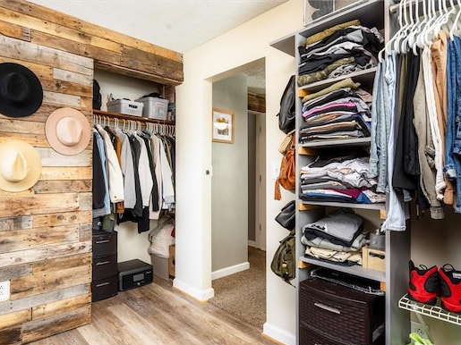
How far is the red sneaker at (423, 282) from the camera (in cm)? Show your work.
Opposite edges: (409, 261), (434, 304)
Actual size across the line of sight: about 22.3 cm
Size in the image = sqrt((434 - 409)^2 + (304 - 261)^2) = 50 px
Focal length: about 310 px
Distance = focal length * actual size / size in the image = 310 * 22.3 / 50 = 138.3 cm
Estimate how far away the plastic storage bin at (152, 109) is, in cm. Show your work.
Opposite edges: (137, 101), (168, 101)
Actual size across the line of sight: about 33.6 cm
Size in the image = 168 - 137 = 31 px
Distance = focal length * actual size / size in the image = 310 * 33.6 / 31 = 336.0 cm
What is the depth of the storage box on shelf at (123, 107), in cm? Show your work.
Opposite edges: (106, 104), (143, 109)
Actual size across the line of sight: about 37.0 cm
Size in the image = sqrt((143 - 106)^2 + (109 - 104)^2) = 37 px
Distance = focal length * actual size / size in the image = 310 * 37.0 / 37 = 310.0 cm
